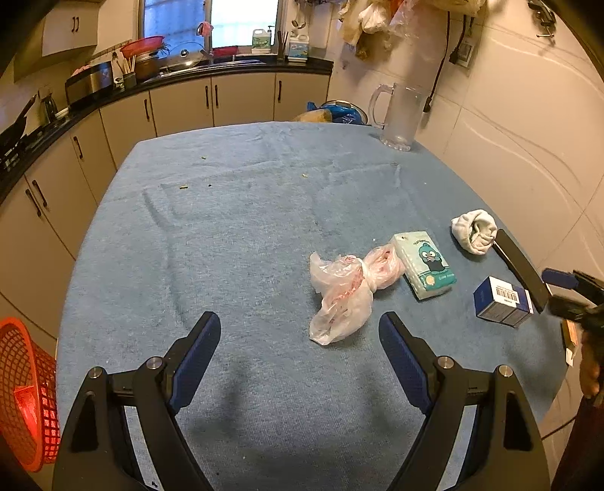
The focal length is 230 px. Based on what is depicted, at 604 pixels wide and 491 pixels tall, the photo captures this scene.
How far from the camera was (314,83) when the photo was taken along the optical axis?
113.5 cm

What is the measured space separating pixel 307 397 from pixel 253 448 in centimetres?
5.5

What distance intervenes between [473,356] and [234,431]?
0.22m

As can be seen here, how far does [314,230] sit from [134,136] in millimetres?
1442

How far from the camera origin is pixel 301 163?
347 mm

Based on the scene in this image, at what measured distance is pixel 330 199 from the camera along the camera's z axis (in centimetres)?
29.3

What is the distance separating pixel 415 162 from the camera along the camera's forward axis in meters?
0.42

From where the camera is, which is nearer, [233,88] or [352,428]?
[352,428]

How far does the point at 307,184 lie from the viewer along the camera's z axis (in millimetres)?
311

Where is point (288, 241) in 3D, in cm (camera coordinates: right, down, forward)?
(-1.2, -1.1, 23.9)

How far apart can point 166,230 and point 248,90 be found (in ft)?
4.07

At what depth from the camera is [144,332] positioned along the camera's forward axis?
0.505ft

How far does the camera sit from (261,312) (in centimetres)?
18.4

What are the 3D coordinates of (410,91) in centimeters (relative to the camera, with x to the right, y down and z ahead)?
(23.4, -34.1, 36.7)

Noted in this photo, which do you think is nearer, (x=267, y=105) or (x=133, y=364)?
(x=133, y=364)

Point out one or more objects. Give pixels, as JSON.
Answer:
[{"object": "red basket", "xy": [26, 393]}]

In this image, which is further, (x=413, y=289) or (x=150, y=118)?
(x=150, y=118)

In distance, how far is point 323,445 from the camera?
0.12 m
